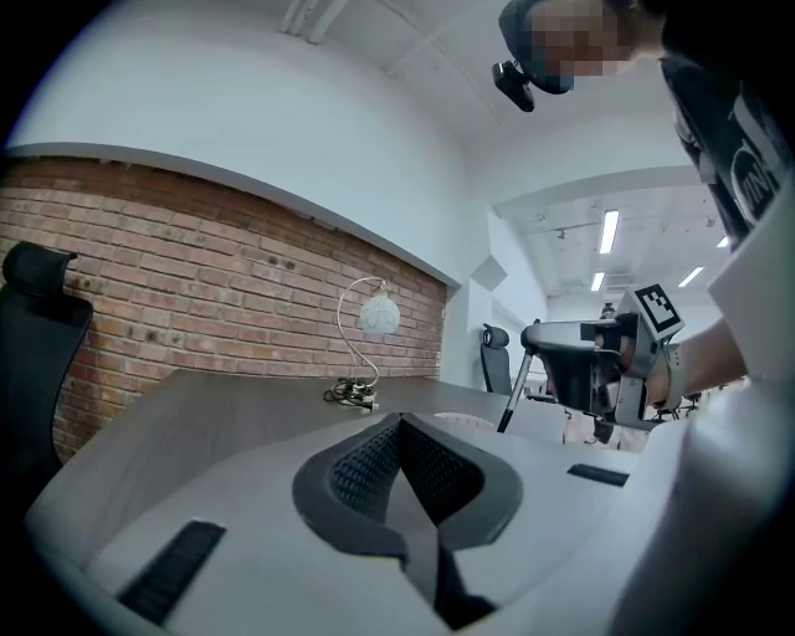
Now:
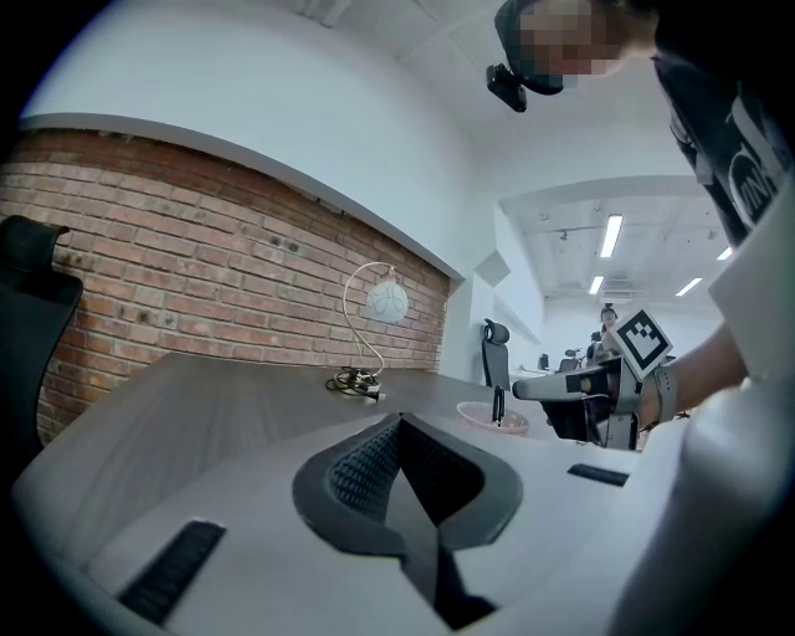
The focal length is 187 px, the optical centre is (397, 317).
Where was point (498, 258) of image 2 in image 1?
[494, 263]
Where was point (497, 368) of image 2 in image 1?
[497, 372]
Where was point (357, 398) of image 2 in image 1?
[353, 408]
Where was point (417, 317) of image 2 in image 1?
[415, 325]
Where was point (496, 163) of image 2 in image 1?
[487, 167]
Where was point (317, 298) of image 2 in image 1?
[315, 313]
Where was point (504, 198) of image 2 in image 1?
[497, 202]
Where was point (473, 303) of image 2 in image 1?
[471, 309]
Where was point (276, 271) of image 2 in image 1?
[275, 289]
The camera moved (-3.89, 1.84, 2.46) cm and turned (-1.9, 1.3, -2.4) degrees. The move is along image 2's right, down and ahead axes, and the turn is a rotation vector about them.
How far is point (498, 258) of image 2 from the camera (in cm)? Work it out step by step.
Match in image 1: (494, 263)
Lens distortion: too large to triangulate
Depth ≈ 123.6 cm
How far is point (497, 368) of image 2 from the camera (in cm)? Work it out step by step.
Match in image 1: (497, 372)
Lens distortion: too large to triangulate
Depth ≈ 117.3 cm
